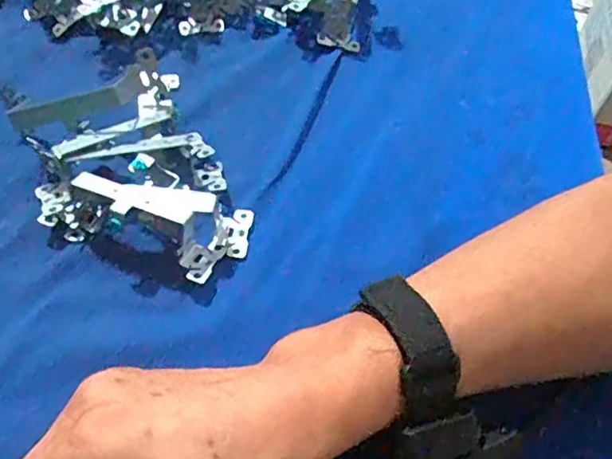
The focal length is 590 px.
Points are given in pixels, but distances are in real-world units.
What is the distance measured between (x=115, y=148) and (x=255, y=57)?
146 millimetres

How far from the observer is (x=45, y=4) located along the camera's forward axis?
43.3cm

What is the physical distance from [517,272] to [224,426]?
0.486ft

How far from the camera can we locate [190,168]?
364 mm

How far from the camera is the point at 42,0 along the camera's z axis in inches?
17.06

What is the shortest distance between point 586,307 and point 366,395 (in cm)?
11.1

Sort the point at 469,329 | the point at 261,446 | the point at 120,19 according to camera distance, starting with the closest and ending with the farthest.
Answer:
the point at 261,446 → the point at 469,329 → the point at 120,19

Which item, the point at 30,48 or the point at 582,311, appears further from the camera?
the point at 30,48

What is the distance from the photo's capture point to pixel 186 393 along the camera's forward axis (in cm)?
22.3

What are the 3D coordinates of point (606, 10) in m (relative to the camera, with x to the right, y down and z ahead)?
(0.598, -0.436, 1.168)

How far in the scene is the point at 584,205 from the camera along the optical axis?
0.947 feet

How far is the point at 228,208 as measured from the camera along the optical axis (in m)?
0.36

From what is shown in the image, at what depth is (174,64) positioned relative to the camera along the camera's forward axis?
424 millimetres

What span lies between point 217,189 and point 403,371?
0.17 metres

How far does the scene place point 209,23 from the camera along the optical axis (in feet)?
1.46

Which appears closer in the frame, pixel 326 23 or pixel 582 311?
pixel 582 311

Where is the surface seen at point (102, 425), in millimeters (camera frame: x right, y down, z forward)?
(-69, 67, 200)

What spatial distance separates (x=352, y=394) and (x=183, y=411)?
0.223ft

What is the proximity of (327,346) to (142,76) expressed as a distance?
0.21m

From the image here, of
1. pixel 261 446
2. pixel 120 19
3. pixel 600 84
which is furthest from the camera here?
pixel 600 84

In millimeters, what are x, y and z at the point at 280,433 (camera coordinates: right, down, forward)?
(-10, 78, 224)

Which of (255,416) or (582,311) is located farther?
(582,311)

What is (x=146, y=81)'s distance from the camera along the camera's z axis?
1.176ft
